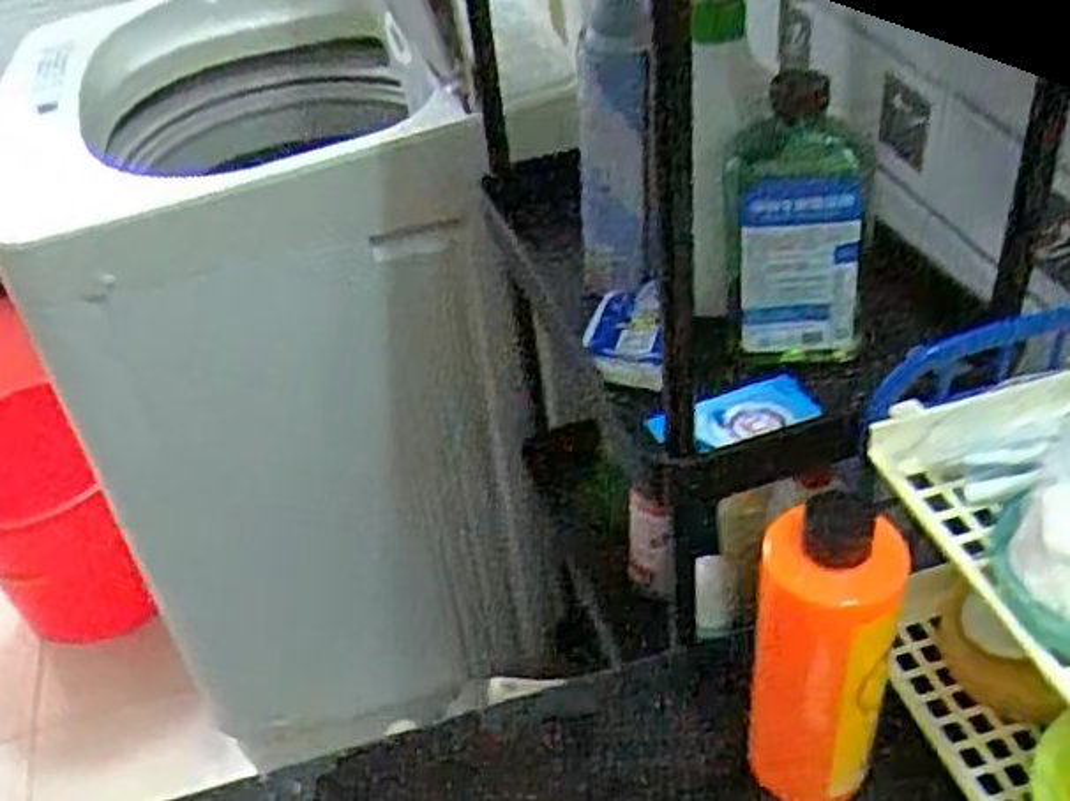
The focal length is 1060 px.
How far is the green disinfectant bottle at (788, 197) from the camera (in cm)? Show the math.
Edges: (798, 68), (798, 362)
Actual size: about 15.6 cm
Size in the image = 362 - 68 = 294 px
Distance = focal length * actual size / size in the image = 1060 * 15.6 / 294 = 56.2 cm
